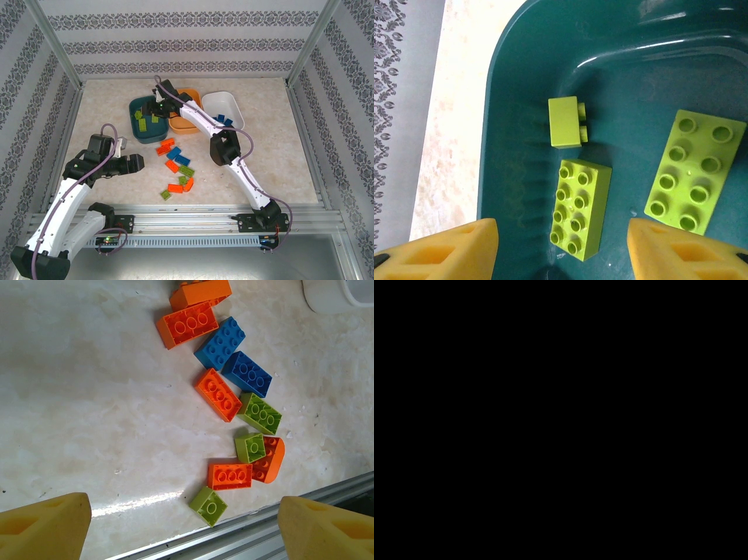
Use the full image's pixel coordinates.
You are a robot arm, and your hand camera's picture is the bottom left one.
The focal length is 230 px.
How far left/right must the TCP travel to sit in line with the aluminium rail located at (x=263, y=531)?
Right 11.7 centimeters.
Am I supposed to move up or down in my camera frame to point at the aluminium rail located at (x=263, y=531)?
Down.
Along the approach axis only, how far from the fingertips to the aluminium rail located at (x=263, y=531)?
Around 16.4 centimeters.
